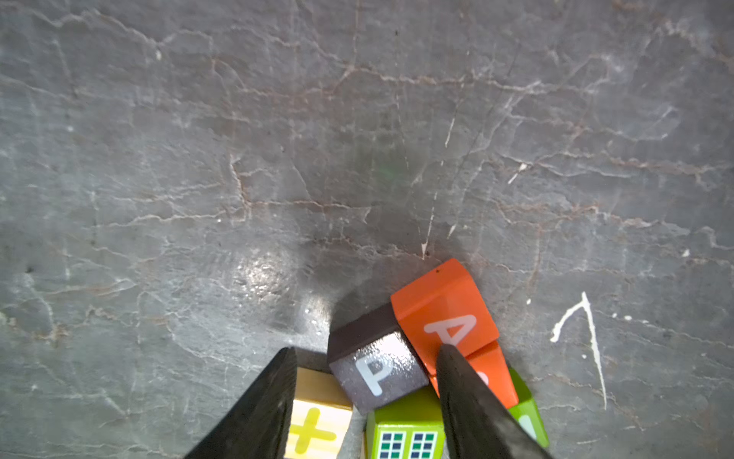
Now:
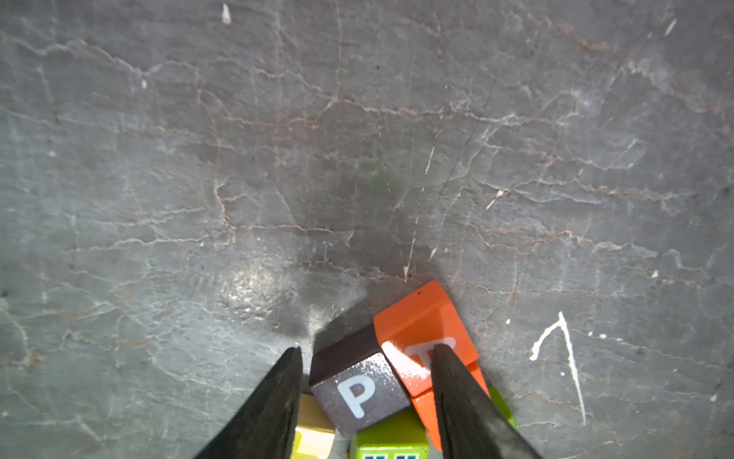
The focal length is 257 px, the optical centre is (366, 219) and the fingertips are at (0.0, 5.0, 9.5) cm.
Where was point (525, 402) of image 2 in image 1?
[544, 385]
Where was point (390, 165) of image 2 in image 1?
[408, 137]
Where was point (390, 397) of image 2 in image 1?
[408, 375]
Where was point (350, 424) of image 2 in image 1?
[368, 401]
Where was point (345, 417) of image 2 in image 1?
[362, 395]
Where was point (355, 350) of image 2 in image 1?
[372, 329]
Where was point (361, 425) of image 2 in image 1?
[378, 402]
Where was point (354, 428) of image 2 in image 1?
[372, 405]
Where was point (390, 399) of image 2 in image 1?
[409, 377]
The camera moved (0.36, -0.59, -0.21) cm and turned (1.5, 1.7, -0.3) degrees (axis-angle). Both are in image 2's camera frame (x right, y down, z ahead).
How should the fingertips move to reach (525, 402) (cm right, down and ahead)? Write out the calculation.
Same point in image 1: (544, 385)
Lens distortion: small
With the camera's turn undone = (544, 385) rotated by (-1.5, -1.7, 0.3) degrees = (535, 392)
Parallax in x = 535 - 525 = 10 px
Pixels from centre = 535 - 366 = 169 px
Depth = (focal length * move right - pixels from centre * move ahead) / parallax = (257 * 0.36 - 169 * (-0.21)) / 10 = (92.52 - (-35.49)) / 10 = 128.01 / 10 = 12.8 cm
Right of the camera ≈ 7.9 cm
Down from the camera ≈ 8.6 cm
Offset = (right, down, depth) - fingertips = (7.9, 8.6, 12.8) - (0.0, 5.0, 9.5) = (7.9, 3.6, 3.3) cm
Would the fingertips close on that exact spot? no
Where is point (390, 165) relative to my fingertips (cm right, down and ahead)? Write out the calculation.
Same point in image 1: (408, 137)
Lens distortion: small, but non-square pixels can throw off triangulation
Depth ≈ 9.3 cm
Right of the camera ≈ 0.8 cm
Down from the camera ≈ -1.8 cm
Offset = (right, down, depth) - fingertips = (0.8, -1.8, 9.3) - (0.0, 5.0, 9.5) = (0.8, -6.8, -0.2) cm
Would the fingertips close on that exact spot? no
